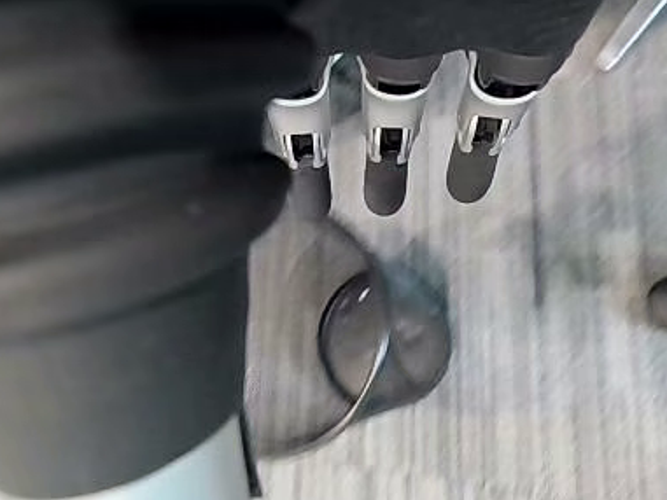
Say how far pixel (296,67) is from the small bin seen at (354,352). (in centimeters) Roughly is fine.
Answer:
61 centimetres
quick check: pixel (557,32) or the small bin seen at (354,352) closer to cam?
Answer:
Pixel (557,32)
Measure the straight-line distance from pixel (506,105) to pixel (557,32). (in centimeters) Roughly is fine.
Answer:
5 centimetres
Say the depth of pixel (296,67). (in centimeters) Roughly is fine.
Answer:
6 centimetres
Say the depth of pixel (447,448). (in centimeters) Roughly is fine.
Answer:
60 centimetres
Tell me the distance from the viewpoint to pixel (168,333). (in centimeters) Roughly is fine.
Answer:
6 centimetres
